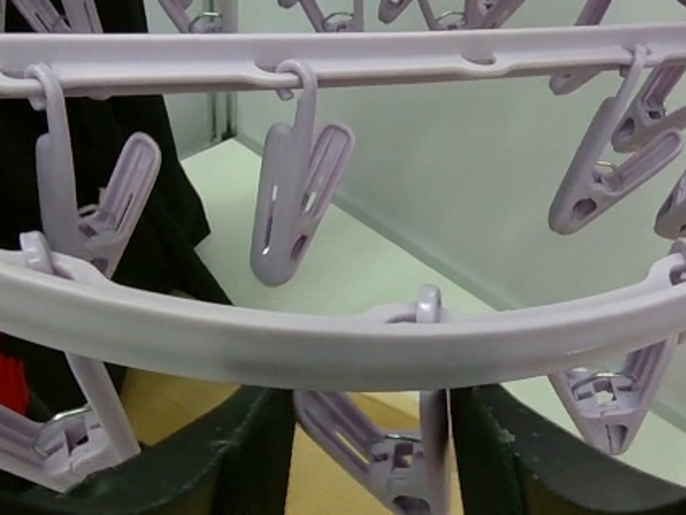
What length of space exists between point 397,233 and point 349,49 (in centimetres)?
61.4

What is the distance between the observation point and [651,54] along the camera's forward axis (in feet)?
0.635

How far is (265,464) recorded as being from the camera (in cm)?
9.8

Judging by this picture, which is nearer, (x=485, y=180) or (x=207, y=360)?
(x=207, y=360)

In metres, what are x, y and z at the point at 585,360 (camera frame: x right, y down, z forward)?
(0.048, 0.020, 0.122)

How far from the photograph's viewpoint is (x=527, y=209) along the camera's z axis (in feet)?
2.107

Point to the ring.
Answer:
(349, 339)

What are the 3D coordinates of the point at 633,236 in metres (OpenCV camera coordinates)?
(0.273, -0.020, 0.577)

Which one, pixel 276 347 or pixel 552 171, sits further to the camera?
pixel 552 171

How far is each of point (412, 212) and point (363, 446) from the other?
62.5cm

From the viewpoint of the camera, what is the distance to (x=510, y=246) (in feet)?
2.223

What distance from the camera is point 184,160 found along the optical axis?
820 mm

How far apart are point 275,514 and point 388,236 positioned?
26.35 inches

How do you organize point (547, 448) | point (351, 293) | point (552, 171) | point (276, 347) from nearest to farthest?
point (547, 448) < point (276, 347) < point (552, 171) < point (351, 293)

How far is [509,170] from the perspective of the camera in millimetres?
637

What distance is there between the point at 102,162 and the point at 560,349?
0.352 meters

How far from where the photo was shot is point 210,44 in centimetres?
15.5

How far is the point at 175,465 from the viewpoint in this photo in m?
0.084
